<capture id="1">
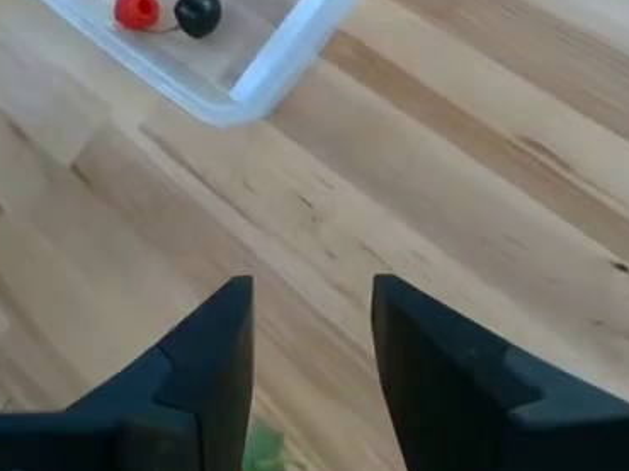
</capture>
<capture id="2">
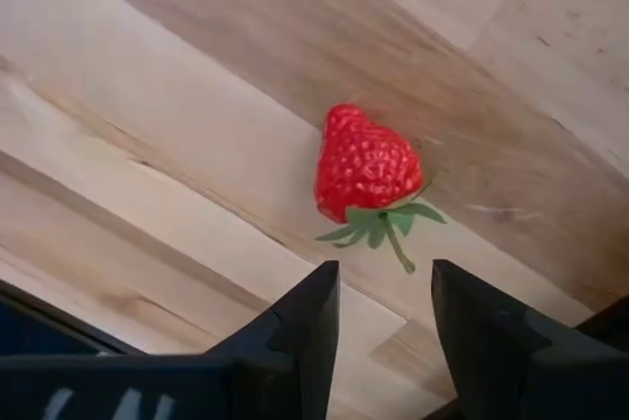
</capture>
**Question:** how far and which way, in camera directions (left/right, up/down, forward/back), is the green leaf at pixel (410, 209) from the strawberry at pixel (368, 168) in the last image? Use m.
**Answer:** right 0.015, then down 0.012, then forward 0.019

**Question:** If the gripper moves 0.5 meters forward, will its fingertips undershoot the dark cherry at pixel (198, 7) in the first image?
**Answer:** no

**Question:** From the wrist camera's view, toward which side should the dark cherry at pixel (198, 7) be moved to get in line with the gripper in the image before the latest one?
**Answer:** right

